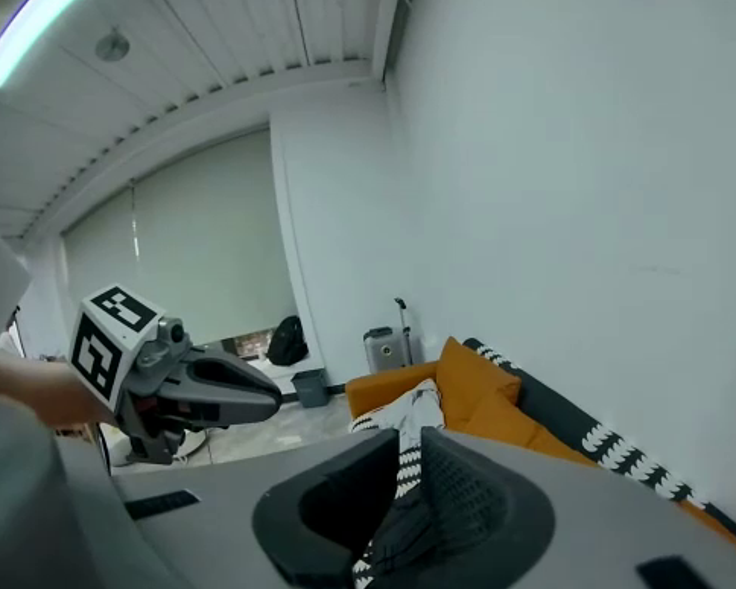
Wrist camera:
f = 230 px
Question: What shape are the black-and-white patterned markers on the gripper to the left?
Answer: Square

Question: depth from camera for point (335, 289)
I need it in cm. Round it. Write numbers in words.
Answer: Two hundred five centimetres.

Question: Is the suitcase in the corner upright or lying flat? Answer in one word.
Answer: Upright

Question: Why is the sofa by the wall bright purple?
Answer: The sofa is actually orange, not purple.

